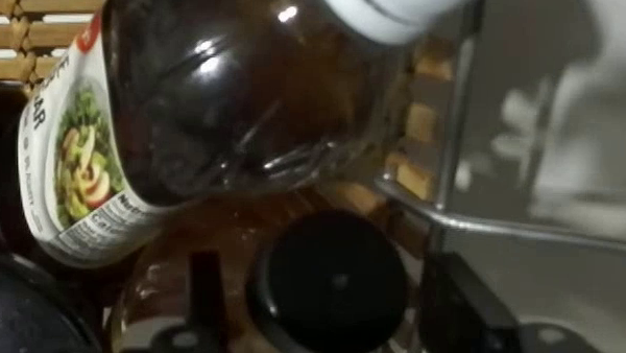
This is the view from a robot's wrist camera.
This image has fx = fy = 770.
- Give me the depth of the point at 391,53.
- 5.5 inches
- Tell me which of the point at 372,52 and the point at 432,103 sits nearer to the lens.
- the point at 372,52
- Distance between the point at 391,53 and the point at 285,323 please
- 2.0 inches
